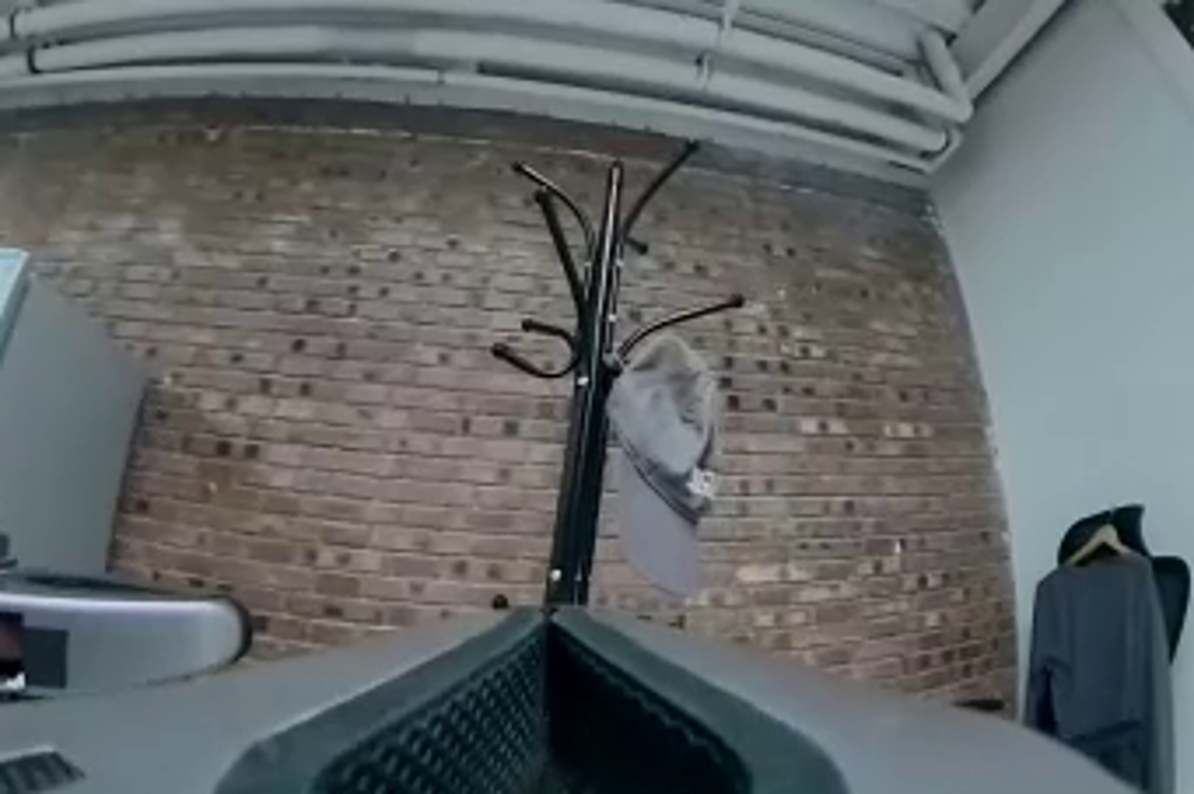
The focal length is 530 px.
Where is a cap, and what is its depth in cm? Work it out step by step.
Location: (667, 393)
Edges: (665, 337), (665, 589)
Apparent size = 589 - 337 = 252 px
True size ≈ 26.6 cm
Distance from the camera = focal length * true size / apparent size = 530 * 26.6 / 252 = 55.9 cm
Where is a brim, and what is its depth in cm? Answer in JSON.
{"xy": [660, 529], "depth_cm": 49.5}
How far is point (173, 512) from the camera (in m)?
1.08
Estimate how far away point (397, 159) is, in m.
1.56
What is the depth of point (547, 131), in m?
1.68
